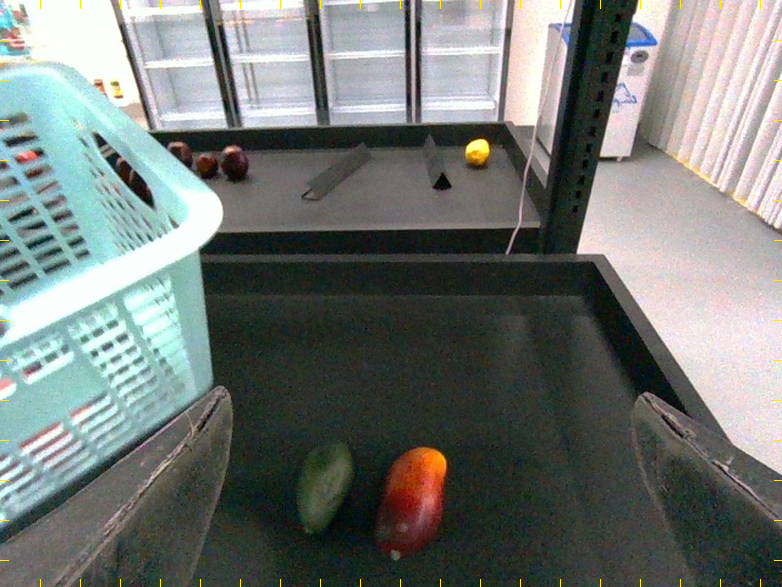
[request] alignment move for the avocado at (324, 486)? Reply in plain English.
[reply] Shift it 7.7cm to the left and 34.0cm down.
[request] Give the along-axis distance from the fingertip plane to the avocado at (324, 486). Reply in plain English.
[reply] Around 25.5cm to go.
